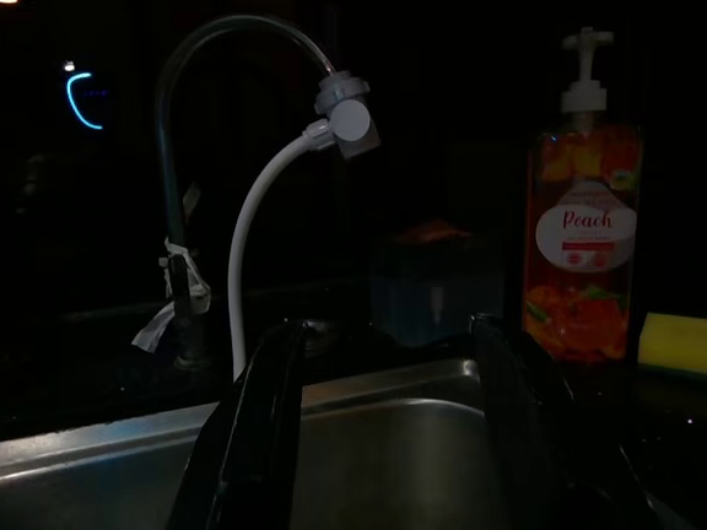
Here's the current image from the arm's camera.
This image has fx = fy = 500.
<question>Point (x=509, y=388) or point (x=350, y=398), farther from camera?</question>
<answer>Point (x=350, y=398)</answer>
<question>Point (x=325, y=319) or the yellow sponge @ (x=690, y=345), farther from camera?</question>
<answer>Point (x=325, y=319)</answer>
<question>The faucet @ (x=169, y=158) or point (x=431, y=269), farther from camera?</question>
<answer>Point (x=431, y=269)</answer>
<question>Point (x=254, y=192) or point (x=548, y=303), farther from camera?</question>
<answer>Point (x=548, y=303)</answer>
